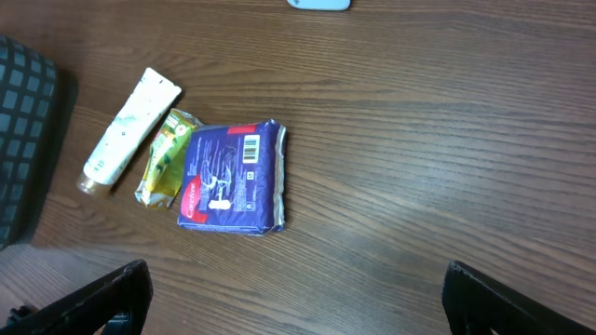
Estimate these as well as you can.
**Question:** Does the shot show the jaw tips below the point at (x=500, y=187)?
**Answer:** Yes.

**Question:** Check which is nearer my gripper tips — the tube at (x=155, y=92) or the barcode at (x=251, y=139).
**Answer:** It's the barcode.

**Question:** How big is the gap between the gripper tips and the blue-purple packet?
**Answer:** Approximately 25.7 cm.

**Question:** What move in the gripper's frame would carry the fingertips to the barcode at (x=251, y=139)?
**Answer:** It's 5.1 cm left, 4.4 cm down and 25.3 cm forward.

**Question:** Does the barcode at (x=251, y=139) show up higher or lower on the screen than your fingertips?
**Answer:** The barcode at (x=251, y=139) is higher in the photo.

